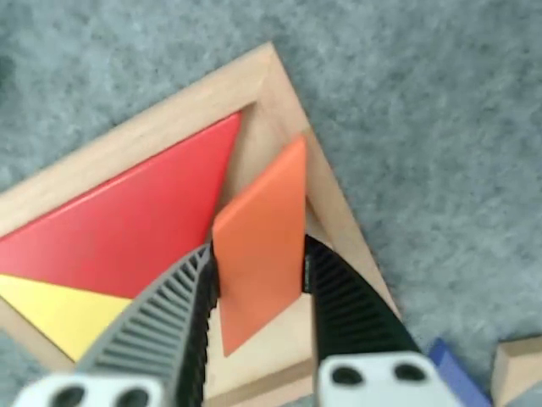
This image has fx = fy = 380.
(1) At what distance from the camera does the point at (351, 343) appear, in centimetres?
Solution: 8.2
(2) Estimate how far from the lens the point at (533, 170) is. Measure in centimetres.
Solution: 12.5
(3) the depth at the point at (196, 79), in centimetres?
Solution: 10.7
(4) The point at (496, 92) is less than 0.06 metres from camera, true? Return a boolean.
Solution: false
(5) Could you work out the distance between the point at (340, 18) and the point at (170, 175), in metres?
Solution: 0.066
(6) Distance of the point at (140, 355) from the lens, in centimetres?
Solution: 8.1
